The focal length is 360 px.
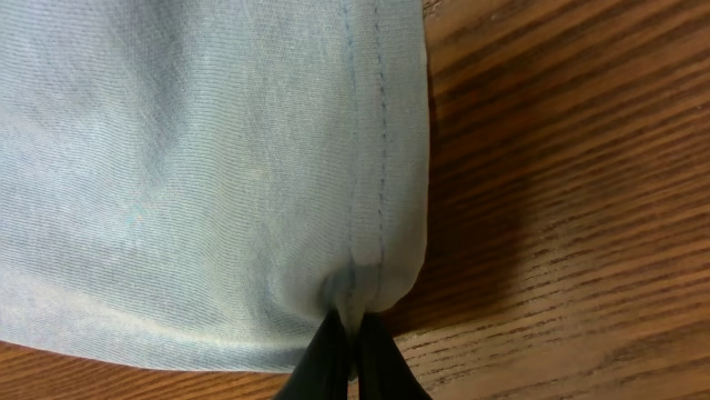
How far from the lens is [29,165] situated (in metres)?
0.097

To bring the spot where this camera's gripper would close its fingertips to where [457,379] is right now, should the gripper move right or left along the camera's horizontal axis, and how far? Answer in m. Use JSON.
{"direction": "right", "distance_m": 0.030}

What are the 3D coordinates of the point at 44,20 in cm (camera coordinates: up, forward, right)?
(4.0, 8.0, -6.9)

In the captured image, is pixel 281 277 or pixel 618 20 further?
pixel 281 277

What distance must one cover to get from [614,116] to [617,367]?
63mm

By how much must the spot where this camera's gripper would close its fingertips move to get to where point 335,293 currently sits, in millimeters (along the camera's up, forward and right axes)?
(10, 0, -4)

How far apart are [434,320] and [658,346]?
0.053m

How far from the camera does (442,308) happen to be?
93 millimetres

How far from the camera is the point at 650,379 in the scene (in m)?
0.089

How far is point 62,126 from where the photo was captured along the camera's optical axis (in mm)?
93

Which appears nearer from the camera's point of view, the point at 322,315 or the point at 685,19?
the point at 685,19

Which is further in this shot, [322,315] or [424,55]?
[322,315]

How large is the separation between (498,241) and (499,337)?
2.7 centimetres

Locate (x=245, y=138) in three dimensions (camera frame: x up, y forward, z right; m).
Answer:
(0.014, 0.085, -0.025)

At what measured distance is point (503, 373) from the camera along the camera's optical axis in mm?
96

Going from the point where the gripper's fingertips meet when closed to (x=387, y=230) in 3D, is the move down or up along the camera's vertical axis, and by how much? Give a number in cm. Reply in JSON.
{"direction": "up", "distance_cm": 2.7}

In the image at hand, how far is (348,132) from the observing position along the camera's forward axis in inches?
3.20

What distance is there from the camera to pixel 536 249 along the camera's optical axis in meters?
0.083

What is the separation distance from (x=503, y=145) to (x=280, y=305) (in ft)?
0.230

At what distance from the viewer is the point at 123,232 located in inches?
3.97

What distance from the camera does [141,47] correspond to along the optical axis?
3.23 inches

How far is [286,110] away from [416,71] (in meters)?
0.030

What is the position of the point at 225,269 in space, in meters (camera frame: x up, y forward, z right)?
(-0.020, 0.099, -0.035)

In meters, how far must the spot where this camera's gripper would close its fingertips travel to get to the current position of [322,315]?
0.009
